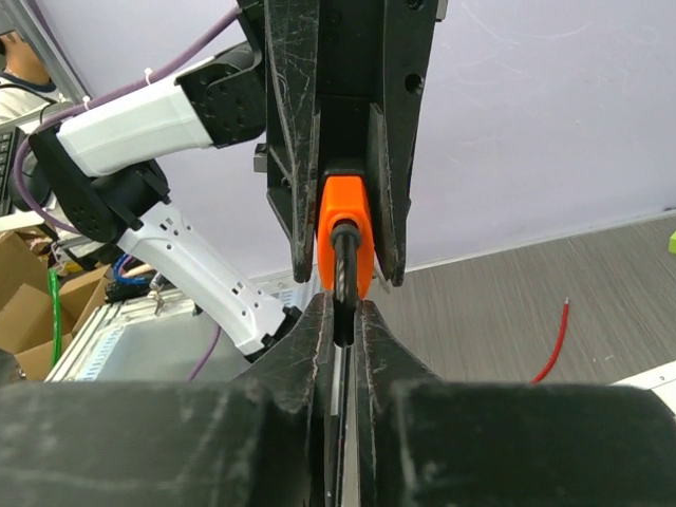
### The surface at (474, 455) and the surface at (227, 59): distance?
Around 13.2 in.

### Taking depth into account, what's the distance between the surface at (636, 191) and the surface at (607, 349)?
Around 13.9 in.

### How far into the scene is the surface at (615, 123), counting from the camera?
Around 27.1 in.

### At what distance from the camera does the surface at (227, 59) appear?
Around 12.6 in.

